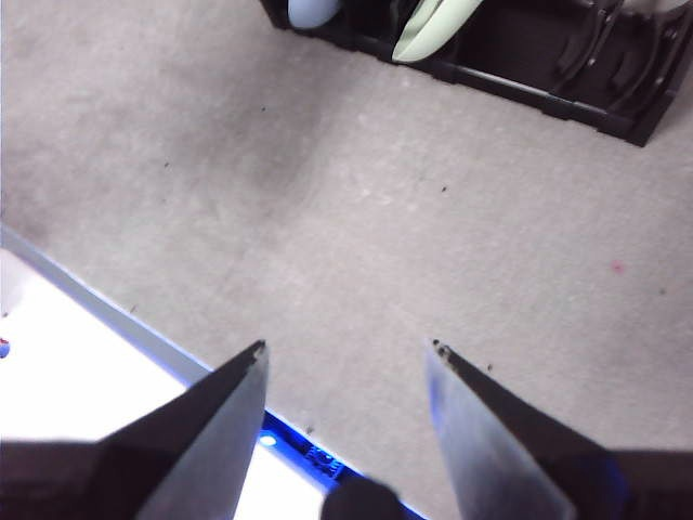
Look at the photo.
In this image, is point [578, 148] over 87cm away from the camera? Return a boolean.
False
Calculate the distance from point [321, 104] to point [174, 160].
17cm or so.
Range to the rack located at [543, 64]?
It's roughly 46cm from the lens.
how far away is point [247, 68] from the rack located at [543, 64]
About 31cm apart.
